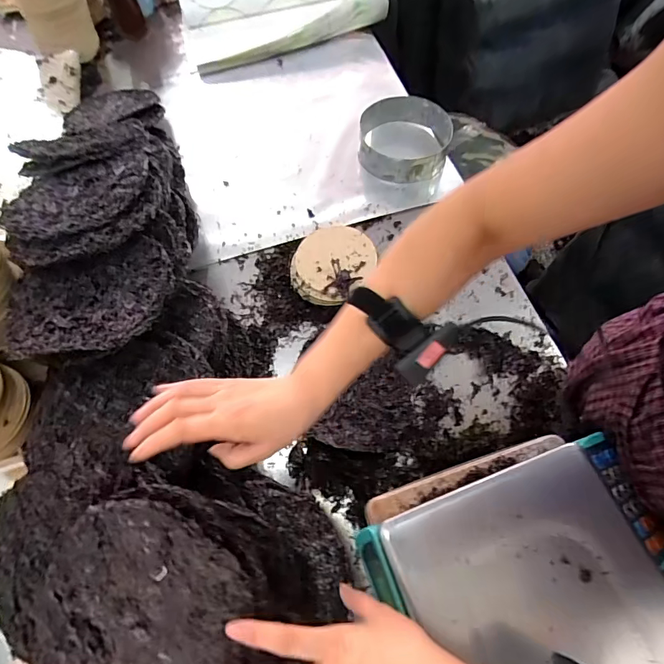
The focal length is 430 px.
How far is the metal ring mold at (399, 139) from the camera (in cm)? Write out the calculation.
Endpoints: (359, 138), (452, 138)
True span ~ 18.6 cm
Span in pixels = 452 - 359 = 93 px
Depth = focal length * true span / span in pixels = 430 * 18.6 / 93 = 86.0 cm
